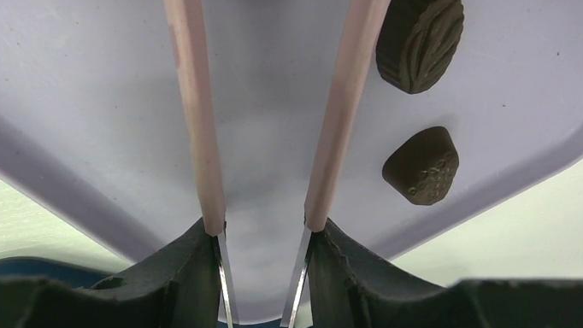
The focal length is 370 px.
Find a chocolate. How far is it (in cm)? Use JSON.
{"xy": [422, 165], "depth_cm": 15.2}
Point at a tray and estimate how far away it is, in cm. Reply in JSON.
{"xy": [42, 82], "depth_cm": 10.5}
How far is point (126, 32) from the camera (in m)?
0.103
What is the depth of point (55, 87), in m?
0.107
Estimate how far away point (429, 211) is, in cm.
19.4
